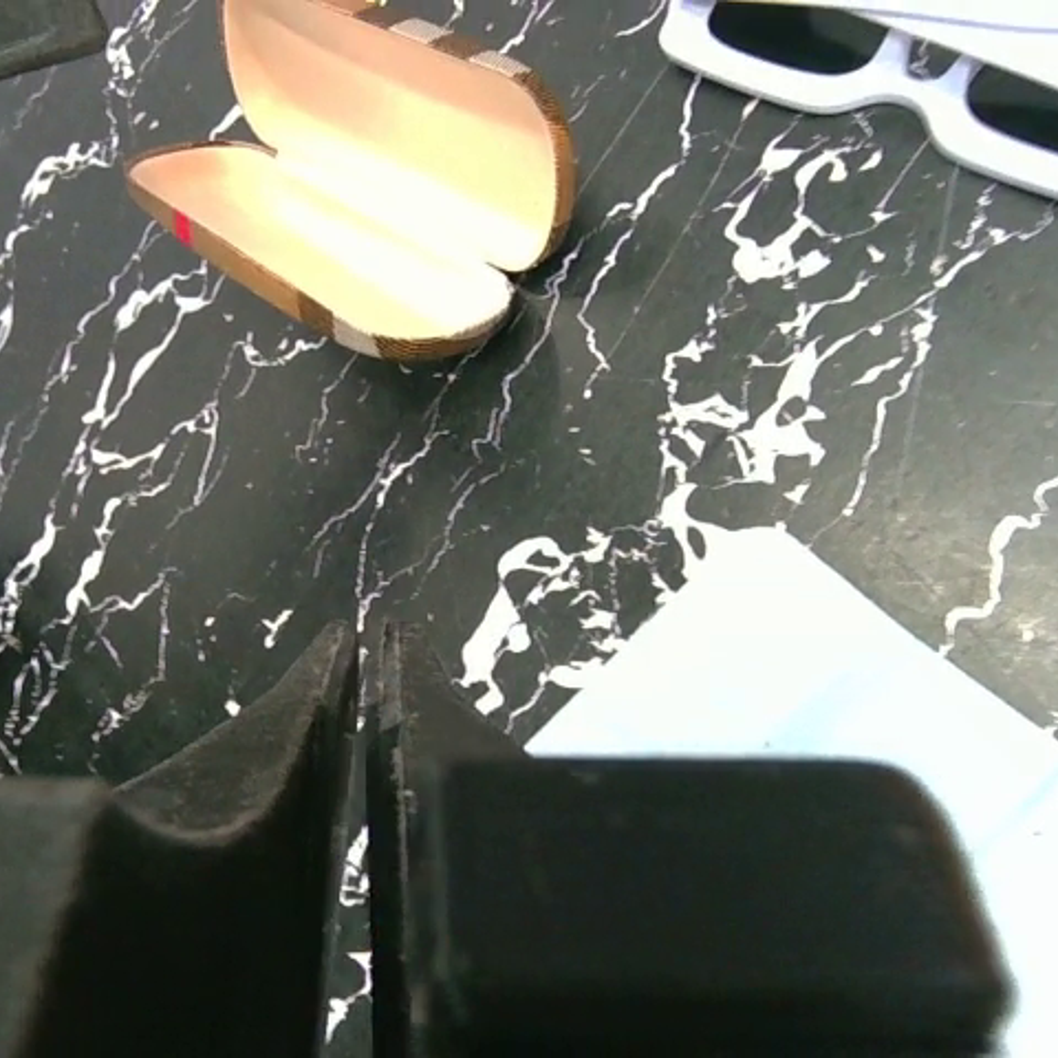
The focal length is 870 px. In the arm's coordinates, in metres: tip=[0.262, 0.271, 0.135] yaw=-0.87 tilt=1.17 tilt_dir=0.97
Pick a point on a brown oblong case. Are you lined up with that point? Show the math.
Brown oblong case: pixel (413, 177)
Where the gripper would land, going straight down: (590, 669)
Gap right in the image ≈ -0.050 m
Gap up in the image ≈ 0.166 m
Image right, in the arm's axes = (cos(yaw), sin(yaw)) = (cos(-0.87), sin(-0.87)) = (0.645, -0.764)
Image up, in the arm's axes = (-sin(yaw), cos(yaw)) = (0.764, 0.645)
Move = gap right · image right + gap up · image up = -0.050 · (0.645, -0.764) + 0.166 · (0.764, 0.645) = (0.095, 0.145) m
Goal = tip + move = (0.262, 0.271) + (0.095, 0.145) = (0.357, 0.416) m
Distance to move = √(0.095² + 0.145²) = 0.173 m
Lined up (within 0.02 m)? 0.173 ≥ 0.02, so no
